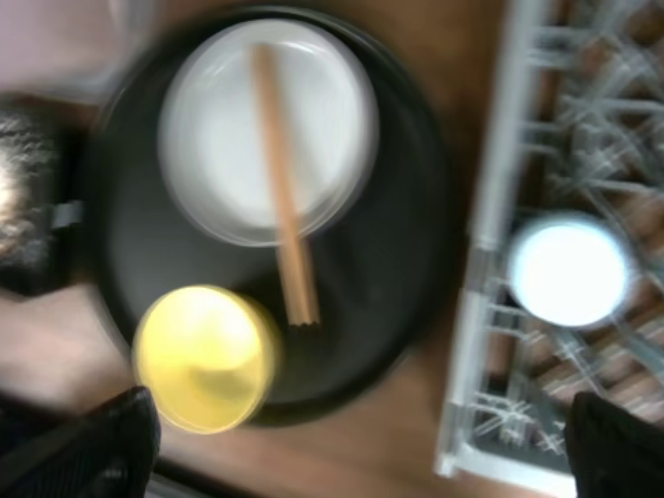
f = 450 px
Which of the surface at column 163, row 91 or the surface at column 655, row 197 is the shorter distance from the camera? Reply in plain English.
The surface at column 655, row 197 is nearer the lens.
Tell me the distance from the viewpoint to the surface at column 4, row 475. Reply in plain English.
6 cm from the camera.
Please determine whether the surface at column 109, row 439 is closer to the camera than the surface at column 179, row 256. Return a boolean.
True
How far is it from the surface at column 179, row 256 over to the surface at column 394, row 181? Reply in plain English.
Close to 22 cm.
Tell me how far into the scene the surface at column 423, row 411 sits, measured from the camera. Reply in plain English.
Approximately 36 cm.
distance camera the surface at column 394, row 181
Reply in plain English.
36 cm.
